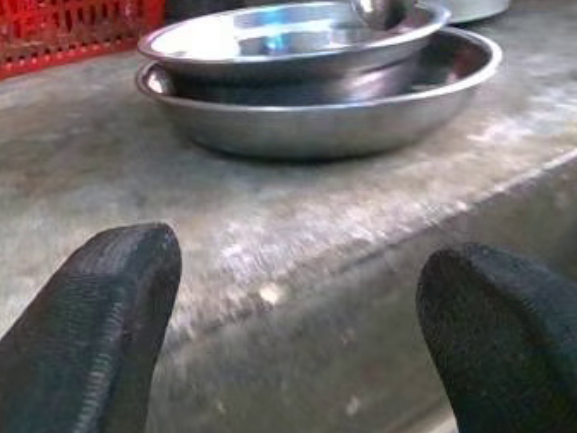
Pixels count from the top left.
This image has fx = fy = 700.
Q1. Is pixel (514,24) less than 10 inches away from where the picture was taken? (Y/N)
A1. N.

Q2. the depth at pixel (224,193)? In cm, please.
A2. 26.1 centimetres.

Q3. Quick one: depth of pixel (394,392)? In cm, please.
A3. 24.8 centimetres.

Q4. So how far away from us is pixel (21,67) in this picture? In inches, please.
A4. 18.5 inches.

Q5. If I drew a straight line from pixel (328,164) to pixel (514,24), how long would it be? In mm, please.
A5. 284 millimetres.

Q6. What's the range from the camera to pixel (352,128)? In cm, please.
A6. 25.5 centimetres.

